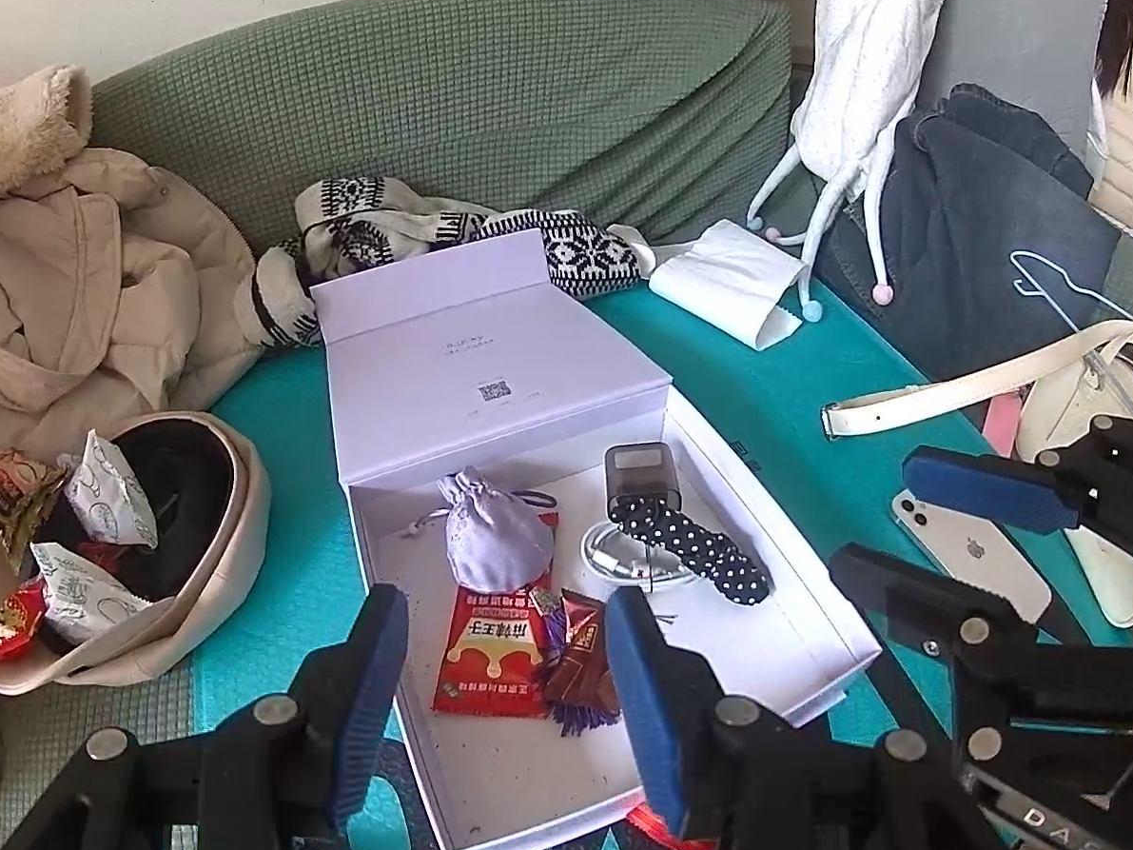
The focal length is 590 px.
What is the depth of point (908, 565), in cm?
11.3
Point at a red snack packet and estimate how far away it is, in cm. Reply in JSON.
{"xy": [497, 635], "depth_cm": 31.1}
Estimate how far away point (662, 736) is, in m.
0.075
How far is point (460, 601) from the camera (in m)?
0.330
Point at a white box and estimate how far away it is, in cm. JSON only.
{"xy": [459, 360], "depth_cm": 44.2}
